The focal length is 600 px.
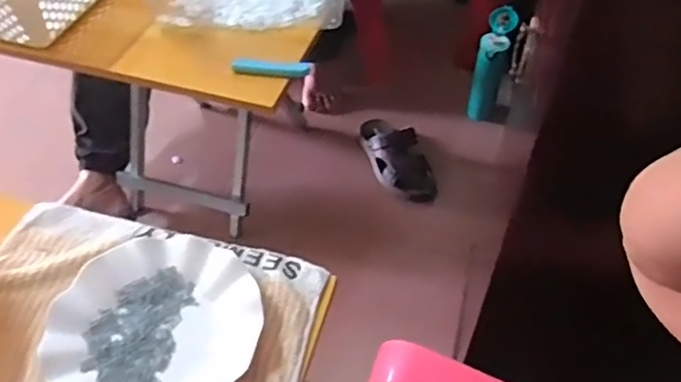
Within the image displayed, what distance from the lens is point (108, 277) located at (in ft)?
1.861

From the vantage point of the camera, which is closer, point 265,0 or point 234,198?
point 265,0

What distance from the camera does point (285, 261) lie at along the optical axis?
1.960 feet

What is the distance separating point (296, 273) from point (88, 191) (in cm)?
79.6

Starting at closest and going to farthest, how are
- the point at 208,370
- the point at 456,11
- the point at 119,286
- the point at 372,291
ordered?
1. the point at 208,370
2. the point at 119,286
3. the point at 372,291
4. the point at 456,11

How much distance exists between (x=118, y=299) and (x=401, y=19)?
167.5 centimetres

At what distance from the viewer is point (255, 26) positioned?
0.851 meters

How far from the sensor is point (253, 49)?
0.836 meters

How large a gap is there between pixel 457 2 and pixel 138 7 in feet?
4.029

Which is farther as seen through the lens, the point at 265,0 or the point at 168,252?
the point at 265,0

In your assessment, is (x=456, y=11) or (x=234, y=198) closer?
(x=234, y=198)

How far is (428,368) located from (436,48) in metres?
1.635

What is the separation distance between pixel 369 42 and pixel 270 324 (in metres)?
1.051

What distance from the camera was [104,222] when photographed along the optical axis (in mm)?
643

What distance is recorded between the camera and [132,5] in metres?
0.890

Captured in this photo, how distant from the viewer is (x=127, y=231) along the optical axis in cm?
62.5

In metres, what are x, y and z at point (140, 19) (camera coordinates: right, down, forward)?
(-0.279, -0.240, 0.872)

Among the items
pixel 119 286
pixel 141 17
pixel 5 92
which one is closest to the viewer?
pixel 119 286

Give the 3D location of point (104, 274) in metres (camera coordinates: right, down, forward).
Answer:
(-0.219, 0.079, 0.566)

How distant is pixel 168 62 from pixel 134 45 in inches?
2.42

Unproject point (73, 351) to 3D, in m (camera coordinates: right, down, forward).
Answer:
(-0.231, 0.140, 0.522)

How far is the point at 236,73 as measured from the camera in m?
0.791

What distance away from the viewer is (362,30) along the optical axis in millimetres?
1456
